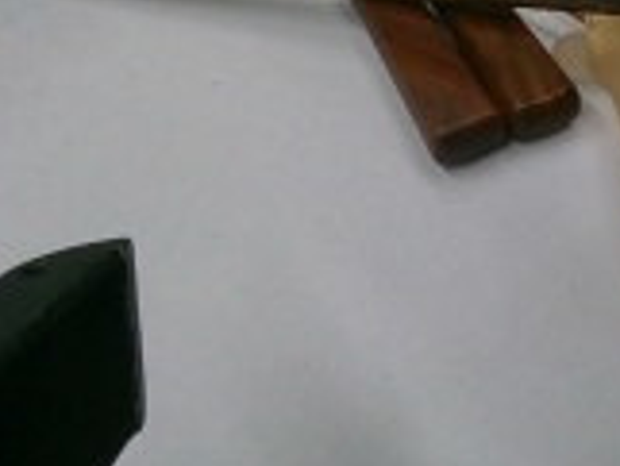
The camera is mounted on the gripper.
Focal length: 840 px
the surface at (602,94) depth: 17.6 centimetres
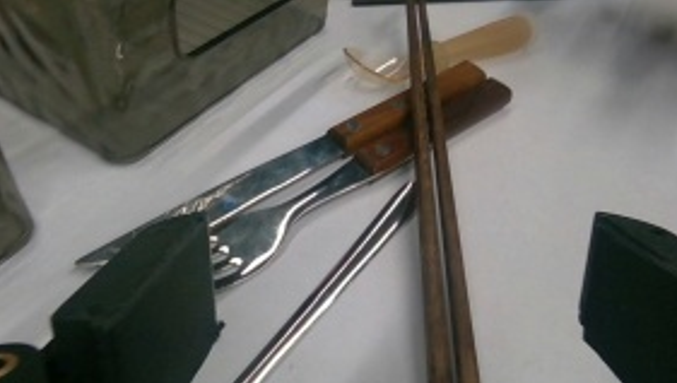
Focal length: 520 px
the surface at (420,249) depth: 18.8 centimetres
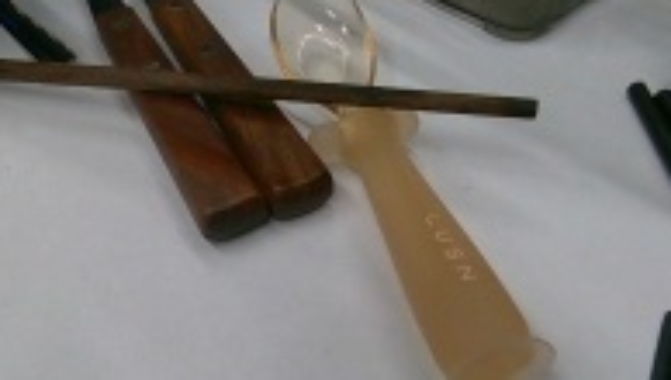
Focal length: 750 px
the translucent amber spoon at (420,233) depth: 15.9 centimetres
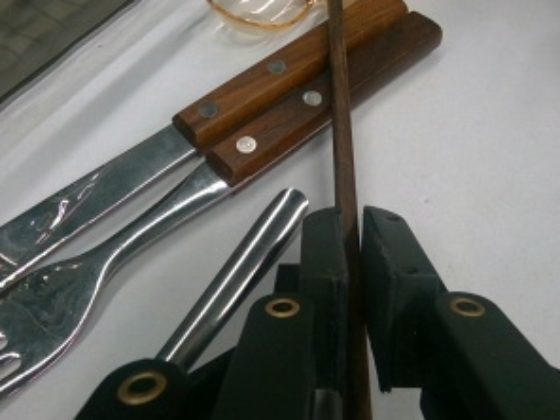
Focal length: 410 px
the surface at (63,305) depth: 10.3 centimetres
